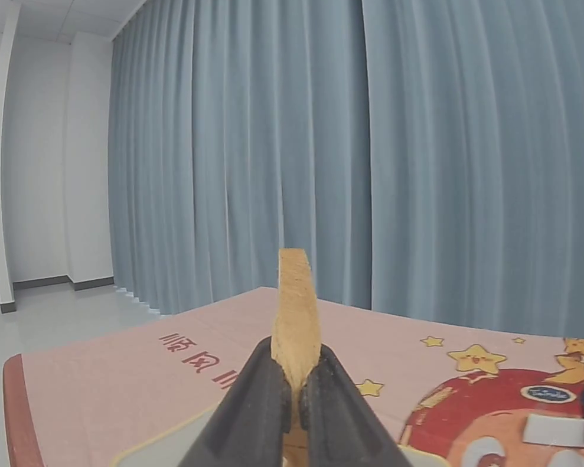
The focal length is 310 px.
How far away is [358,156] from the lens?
107.5 cm

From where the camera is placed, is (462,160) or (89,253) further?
(89,253)

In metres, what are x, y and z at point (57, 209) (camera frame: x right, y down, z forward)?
(-2.559, -0.184, 2.867)

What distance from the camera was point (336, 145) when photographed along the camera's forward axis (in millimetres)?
1145

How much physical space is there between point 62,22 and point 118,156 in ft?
5.44

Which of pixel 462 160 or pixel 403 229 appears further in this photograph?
pixel 403 229

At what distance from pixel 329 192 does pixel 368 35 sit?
0.62 metres

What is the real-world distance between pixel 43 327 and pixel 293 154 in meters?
2.35

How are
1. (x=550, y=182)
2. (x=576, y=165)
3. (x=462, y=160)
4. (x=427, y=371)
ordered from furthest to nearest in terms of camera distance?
(x=462, y=160)
(x=550, y=182)
(x=576, y=165)
(x=427, y=371)

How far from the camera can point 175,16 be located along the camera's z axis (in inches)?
73.71

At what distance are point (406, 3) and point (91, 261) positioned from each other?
3.53 metres

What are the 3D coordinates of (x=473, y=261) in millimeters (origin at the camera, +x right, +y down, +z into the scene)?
(597, 108, 932)

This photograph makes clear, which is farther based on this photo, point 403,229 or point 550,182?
point 403,229

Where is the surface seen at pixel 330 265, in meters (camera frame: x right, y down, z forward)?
(0.154, 0.131, 1.241)

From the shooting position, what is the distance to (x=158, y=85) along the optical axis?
208.1 cm

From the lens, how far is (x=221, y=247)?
5.686ft

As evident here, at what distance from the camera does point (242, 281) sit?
165.3 cm

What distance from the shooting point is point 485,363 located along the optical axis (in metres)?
0.38

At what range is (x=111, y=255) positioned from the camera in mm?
3112

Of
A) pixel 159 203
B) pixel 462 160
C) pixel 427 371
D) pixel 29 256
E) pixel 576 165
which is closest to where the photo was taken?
pixel 427 371

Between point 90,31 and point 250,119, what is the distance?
2.88 m

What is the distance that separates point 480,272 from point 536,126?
19.10 inches

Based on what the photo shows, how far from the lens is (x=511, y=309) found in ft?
2.73
